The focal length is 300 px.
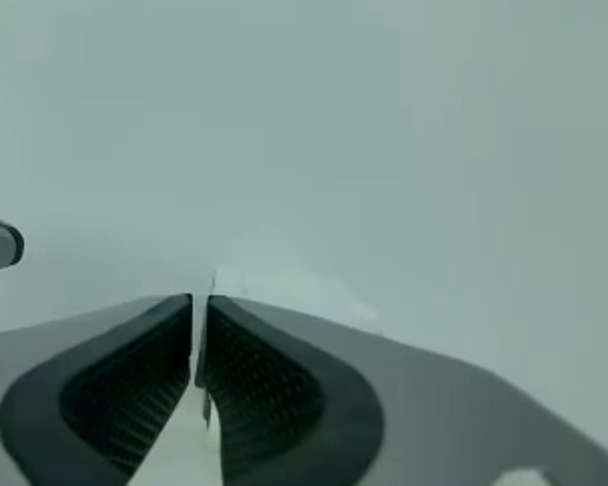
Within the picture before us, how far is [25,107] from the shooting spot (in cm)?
23.4

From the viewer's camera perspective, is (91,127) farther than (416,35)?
No

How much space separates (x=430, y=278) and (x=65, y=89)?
1.631 ft

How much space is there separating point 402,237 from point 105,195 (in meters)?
0.341

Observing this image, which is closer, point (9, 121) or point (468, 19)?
point (9, 121)

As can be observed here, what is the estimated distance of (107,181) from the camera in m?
0.275

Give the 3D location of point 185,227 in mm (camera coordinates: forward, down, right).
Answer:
(302, -12, -121)

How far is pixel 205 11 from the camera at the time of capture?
299 millimetres

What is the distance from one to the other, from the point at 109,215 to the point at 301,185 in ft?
0.704

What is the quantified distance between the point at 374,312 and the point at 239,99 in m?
0.283

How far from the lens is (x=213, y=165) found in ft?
1.016

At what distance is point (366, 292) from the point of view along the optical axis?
0.358 meters

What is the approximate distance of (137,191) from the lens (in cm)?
28.6

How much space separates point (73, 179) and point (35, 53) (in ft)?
0.633

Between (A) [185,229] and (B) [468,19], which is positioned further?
(B) [468,19]

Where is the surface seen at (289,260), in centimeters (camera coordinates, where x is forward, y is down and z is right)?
(33.5, 1.8, -1.4)

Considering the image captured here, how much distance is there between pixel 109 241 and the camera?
0.915 feet

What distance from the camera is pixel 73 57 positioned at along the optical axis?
9.77 inches

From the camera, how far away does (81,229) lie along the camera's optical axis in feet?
0.879

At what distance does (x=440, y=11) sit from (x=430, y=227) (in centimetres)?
35.0

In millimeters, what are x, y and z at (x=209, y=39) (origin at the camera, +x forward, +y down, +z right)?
(302, -247, -105)
